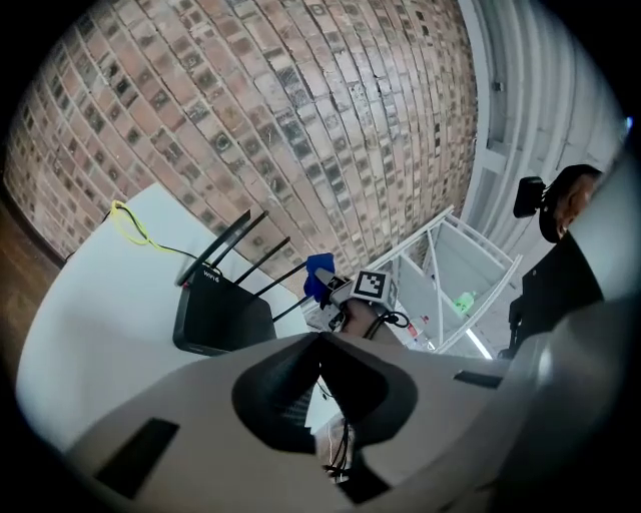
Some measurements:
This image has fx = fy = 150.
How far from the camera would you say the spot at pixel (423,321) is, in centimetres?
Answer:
Roughly 82.9 cm from the viewpoint.
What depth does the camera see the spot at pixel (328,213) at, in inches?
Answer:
23.5 in.
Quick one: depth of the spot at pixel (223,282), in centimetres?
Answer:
The depth is 32.0 cm.
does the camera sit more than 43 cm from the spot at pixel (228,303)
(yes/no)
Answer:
no
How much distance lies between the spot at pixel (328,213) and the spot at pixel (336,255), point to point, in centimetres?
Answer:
I'd say 25.9 cm.
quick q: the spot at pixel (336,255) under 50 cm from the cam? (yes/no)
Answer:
no
